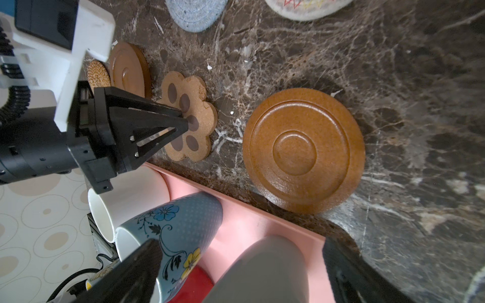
[request] Where does the tray @ [248, 224] sit laterally compared with the fingertips? A rough figure will do.
[reply] Roughly 1 cm right.
[request] Give the distance from the end effector fingertips to the paw coaster @ [184, 93]. A rough figure will do.
[reply] approx 19 cm
[request] Operator question: how far should I jog the arm left/right and up/down to center on the blue-grey coaster @ [194, 15]? A rough figure will do.
[reply] Slide 5 cm left and 13 cm up.
[request] Measured only along the gripper's pointing direction, how far away from the fingertips is the tray @ [248, 224]? A rough figure will do.
[reply] 9 cm or so.
[request] How far must I push the gripper forward so the fingertips line up with the blue-grey coaster @ [194, 15]? A rough figure will do.
[reply] Around 17 cm forward.
